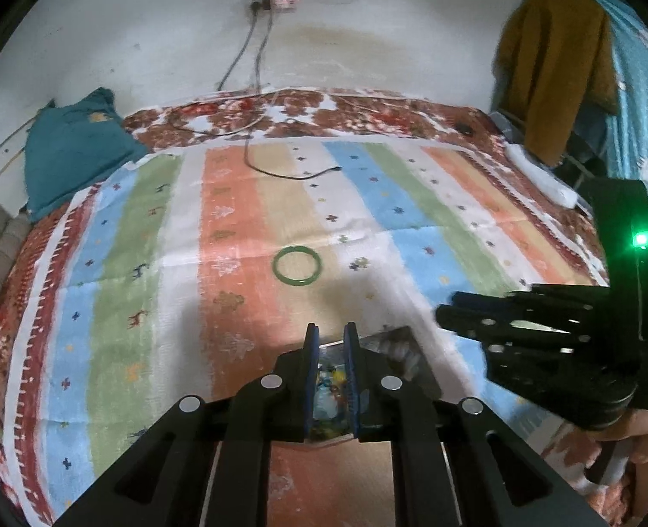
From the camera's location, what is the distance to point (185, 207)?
44.6 cm

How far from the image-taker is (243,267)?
0.372 meters

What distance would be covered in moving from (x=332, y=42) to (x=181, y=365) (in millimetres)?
1088

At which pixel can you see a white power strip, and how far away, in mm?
(541, 177), 752 mm

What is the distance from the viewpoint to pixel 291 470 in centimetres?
20.2

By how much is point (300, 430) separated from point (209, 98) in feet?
3.469

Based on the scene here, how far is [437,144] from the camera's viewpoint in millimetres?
839

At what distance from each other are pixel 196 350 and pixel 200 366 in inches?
0.86

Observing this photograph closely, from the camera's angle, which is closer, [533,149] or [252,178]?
[252,178]

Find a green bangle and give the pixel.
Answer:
(297, 266)

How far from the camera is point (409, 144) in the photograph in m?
0.785

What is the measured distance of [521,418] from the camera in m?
0.236

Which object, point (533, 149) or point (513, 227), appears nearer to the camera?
point (513, 227)

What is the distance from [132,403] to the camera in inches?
8.41

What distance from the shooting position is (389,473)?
0.659 feet

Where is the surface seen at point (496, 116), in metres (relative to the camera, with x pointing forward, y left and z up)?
(1.002, -0.885, 0.767)

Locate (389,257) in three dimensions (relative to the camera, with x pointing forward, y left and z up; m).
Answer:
(0.418, -0.106, 0.010)

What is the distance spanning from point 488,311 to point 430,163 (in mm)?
677

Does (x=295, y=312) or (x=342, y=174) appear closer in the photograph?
(x=295, y=312)

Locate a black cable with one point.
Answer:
[285,177]

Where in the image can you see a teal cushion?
(72, 151)
